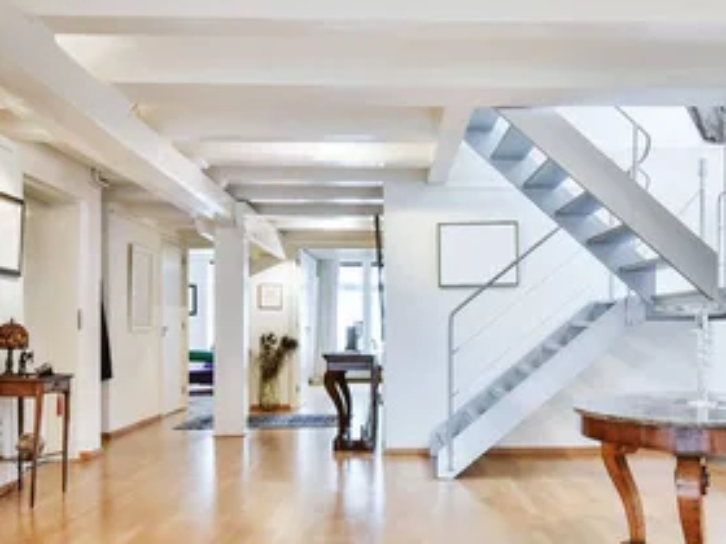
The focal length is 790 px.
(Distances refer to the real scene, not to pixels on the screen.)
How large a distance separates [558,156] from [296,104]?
5.15ft

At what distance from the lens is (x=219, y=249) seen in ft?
26.4

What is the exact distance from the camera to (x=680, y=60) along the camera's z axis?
398 cm

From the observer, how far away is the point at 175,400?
1001 cm

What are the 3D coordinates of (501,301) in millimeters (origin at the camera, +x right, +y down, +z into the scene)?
(1165, 257, 6534)

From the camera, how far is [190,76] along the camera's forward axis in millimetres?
4141

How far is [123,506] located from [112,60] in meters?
2.49

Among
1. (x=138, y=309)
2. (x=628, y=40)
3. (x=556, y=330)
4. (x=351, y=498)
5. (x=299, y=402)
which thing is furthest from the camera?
(x=299, y=402)

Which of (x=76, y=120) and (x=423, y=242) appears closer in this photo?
(x=76, y=120)

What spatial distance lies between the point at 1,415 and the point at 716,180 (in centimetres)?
574

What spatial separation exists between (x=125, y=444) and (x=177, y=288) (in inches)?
129

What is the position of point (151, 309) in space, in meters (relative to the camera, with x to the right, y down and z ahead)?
(-2.31, 0.44, 8.93)

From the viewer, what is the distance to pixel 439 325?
6.63m

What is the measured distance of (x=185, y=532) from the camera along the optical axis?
158 inches

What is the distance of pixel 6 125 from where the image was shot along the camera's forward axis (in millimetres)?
5099

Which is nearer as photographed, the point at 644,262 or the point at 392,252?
the point at 644,262

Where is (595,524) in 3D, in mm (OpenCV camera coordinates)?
(1237, 1347, 4053)

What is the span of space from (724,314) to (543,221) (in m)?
2.28

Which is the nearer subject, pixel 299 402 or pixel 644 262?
pixel 644 262

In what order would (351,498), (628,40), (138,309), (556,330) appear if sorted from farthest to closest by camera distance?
(138,309) > (556,330) > (351,498) > (628,40)

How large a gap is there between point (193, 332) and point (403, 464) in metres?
8.66

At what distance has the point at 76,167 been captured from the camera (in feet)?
21.3

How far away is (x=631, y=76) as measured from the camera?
13.3ft
